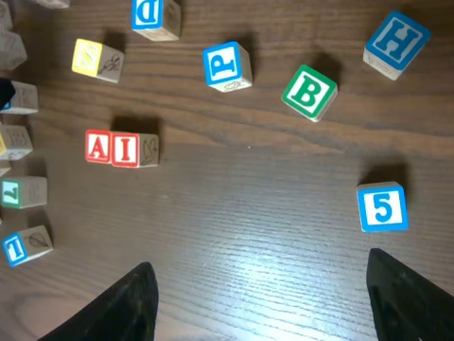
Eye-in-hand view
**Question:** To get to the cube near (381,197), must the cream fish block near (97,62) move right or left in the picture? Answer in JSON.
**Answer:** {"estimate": "right"}

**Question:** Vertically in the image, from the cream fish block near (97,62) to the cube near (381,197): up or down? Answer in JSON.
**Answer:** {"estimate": "down"}

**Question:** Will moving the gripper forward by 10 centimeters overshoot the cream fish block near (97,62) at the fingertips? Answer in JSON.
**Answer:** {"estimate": false}

